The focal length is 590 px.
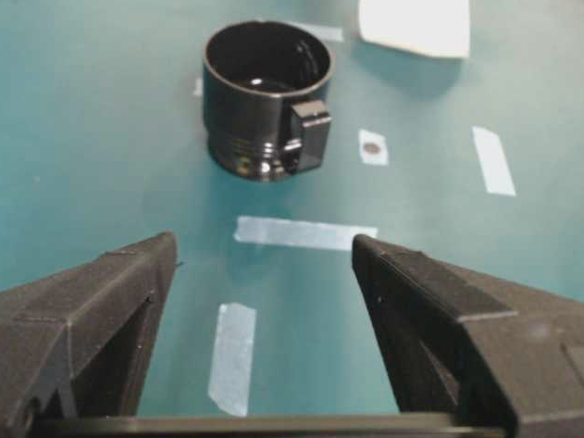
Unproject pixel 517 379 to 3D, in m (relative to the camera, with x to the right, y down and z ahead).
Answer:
(0.028, 0.020, 0.073)

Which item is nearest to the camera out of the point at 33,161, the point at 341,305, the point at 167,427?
the point at 167,427

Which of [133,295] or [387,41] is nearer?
[133,295]

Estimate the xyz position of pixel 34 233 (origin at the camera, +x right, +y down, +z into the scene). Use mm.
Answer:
(-136, 8, 308)

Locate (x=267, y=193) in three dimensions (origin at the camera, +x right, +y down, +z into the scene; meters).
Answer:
(-0.014, -0.015, 0.347)

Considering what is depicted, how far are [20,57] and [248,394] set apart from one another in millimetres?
293

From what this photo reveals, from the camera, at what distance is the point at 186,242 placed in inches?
12.44

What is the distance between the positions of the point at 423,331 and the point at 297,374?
0.594ft

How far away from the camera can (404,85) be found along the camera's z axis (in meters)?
0.436

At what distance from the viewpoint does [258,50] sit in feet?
1.207

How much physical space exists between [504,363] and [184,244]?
0.834 feet

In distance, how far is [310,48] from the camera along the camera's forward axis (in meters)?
0.354

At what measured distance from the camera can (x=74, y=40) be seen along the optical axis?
1.397ft

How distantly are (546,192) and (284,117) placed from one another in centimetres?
18.2

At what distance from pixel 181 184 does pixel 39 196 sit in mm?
79

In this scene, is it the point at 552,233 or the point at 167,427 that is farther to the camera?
the point at 552,233

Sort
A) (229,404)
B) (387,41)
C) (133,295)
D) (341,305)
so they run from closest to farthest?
(133,295) → (229,404) → (341,305) → (387,41)

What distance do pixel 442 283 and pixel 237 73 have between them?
1.001ft

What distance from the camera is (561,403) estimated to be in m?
0.069

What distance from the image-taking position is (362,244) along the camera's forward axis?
14.6 centimetres

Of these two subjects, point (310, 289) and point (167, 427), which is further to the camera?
point (310, 289)

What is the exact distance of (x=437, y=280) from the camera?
4.09 inches

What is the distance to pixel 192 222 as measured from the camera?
1.068 feet
